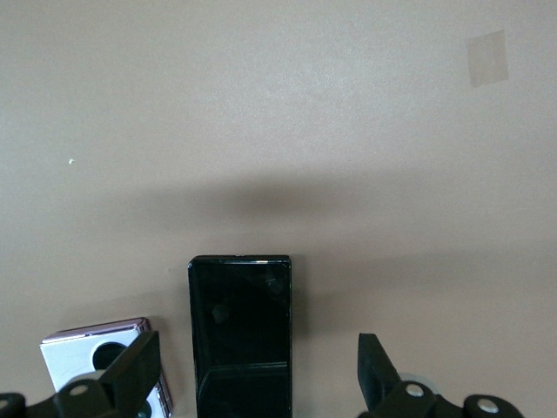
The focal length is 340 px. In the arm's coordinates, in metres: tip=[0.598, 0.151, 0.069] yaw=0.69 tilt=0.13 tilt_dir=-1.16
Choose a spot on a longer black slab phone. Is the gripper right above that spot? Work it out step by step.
Longer black slab phone: at (240, 293)
Spot straight below the gripper: (269, 283)
Gap right in the picture ≈ -0.020 m
Gap up in the picture ≈ -0.007 m
Picture right, in the arm's axes = (cos(yaw), sin(yaw)) = (cos(0.69), sin(0.69)) = (0.771, 0.637)
Picture up, in the arm's axes = (-sin(yaw), cos(yaw)) = (-0.637, 0.771)
Move = gap right × picture right + gap up × picture up = -0.020 × (0.771, 0.637) + (-0.007) × (-0.637, 0.771) = (-0.011, -0.018) m
Goal = tip + move = (0.598, 0.151) + (-0.011, -0.018) = (0.587, 0.133) m
Length of the move = √((-0.011)² + (-0.018)²) = 0.021 m
Lined up (within 0.02 m)? 0.021 ≥ 0.02, so no
